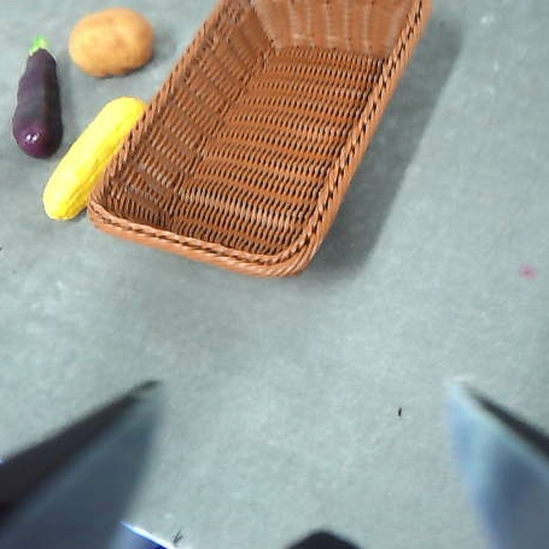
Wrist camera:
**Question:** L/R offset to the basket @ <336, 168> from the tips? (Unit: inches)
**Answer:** right by 0.6 in

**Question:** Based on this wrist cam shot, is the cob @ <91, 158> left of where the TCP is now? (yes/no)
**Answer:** yes

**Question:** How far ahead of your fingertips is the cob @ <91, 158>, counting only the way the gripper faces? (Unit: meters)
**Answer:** 0.368 m

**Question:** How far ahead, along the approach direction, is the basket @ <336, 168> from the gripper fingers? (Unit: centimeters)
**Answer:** 26.2 cm

